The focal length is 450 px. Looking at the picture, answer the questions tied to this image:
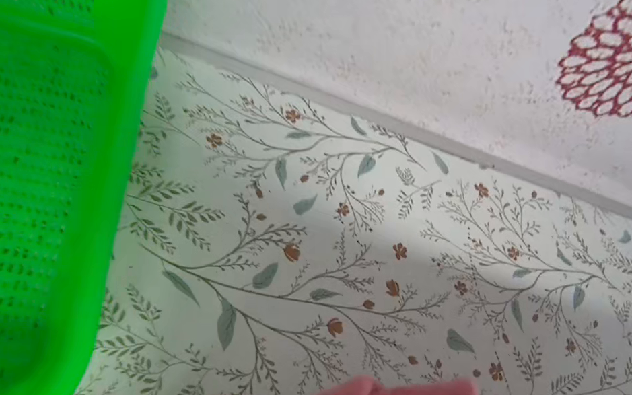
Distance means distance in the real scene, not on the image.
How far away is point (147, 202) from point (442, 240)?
0.30 m

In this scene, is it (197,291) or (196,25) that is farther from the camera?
(196,25)

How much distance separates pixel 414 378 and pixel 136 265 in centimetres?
26.2

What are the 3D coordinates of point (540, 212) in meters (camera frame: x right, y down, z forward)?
(0.271, 0.018, 0.562)

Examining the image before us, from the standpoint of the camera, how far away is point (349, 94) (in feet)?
1.79

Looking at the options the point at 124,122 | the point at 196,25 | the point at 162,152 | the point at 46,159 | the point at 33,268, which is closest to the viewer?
the point at 124,122

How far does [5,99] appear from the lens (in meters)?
0.38

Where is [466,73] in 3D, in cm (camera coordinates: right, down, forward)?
(16.3, -12.6, 51.2)

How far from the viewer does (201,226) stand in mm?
395

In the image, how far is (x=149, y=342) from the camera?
0.34 metres

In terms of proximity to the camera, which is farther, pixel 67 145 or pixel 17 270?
pixel 67 145

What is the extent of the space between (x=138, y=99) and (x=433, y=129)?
0.37 meters

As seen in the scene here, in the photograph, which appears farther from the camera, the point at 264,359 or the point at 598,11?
the point at 598,11

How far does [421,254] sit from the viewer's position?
47.0 centimetres

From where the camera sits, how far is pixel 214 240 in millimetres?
394

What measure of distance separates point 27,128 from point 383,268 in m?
0.34

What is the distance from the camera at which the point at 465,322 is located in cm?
45.3

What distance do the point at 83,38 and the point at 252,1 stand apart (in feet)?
0.54

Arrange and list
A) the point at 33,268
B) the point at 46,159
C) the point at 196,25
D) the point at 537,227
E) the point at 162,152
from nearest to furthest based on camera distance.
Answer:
the point at 33,268 → the point at 46,159 → the point at 162,152 → the point at 196,25 → the point at 537,227

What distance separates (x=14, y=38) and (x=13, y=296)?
22.5 cm

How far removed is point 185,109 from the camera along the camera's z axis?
1.444 ft

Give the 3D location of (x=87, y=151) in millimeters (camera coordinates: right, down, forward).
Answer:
(-197, -37, 384)

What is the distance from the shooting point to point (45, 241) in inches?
13.48
